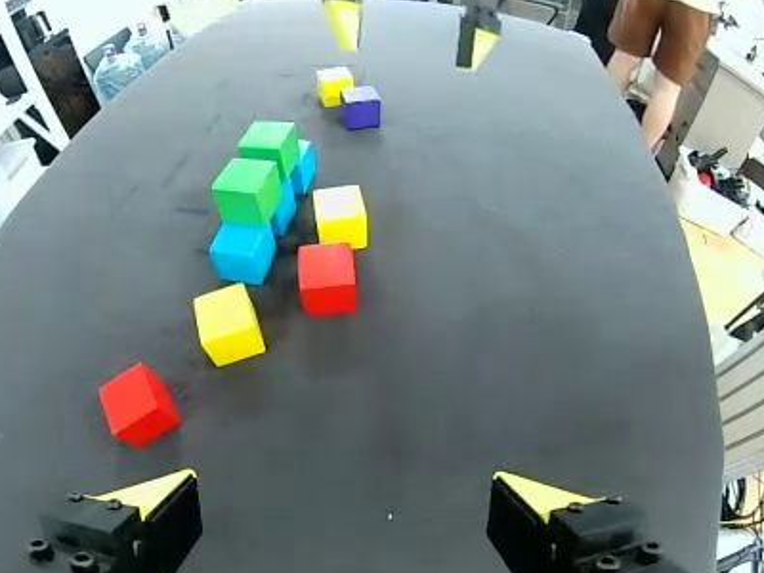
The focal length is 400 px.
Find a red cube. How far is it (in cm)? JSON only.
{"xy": [140, 409], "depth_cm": 18.5}
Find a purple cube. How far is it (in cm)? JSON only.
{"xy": [360, 102], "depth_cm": 30.4}
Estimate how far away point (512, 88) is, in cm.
37.1
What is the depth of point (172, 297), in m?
0.252
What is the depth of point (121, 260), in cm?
27.1
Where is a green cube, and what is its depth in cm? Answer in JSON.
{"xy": [245, 190], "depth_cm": 21.3}
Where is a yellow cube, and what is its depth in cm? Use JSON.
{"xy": [230, 331], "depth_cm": 20.4}
